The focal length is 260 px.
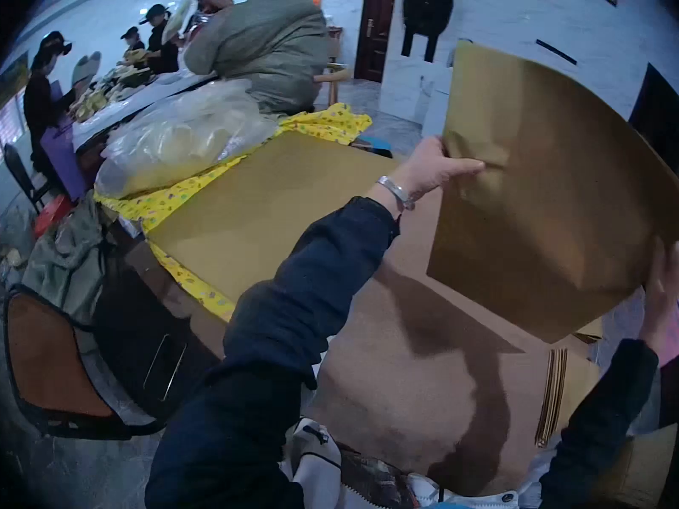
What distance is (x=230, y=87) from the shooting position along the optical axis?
0.73m

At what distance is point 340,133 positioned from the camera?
1014mm

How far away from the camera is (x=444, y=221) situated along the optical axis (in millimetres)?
405

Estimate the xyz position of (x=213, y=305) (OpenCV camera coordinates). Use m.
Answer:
(-0.247, 0.098, 0.461)

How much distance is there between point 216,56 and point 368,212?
1091 millimetres

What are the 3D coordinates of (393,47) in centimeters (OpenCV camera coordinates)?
(54.1, -222.5, 209.0)

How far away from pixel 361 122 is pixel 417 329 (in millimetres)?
900

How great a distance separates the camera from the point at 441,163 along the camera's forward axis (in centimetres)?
28.7

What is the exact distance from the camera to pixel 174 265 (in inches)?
20.24

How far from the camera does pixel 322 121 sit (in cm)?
99.8

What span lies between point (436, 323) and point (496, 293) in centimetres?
17.1

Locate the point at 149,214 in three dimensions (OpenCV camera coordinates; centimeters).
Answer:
(-55.3, -11.6, 60.3)

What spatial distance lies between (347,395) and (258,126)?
93.9 cm

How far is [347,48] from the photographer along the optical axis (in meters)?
3.41

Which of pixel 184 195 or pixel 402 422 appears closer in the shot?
pixel 402 422

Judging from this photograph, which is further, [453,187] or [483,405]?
[483,405]

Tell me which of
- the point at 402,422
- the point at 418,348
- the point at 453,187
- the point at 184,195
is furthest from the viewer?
the point at 184,195

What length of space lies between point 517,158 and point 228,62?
3.741 ft

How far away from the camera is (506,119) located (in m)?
0.24

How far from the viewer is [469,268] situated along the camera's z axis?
433 mm

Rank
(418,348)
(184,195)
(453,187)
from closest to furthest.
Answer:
(453,187) < (418,348) < (184,195)

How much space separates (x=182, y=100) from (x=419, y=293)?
35.77 inches

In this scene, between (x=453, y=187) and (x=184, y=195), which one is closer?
(x=453, y=187)
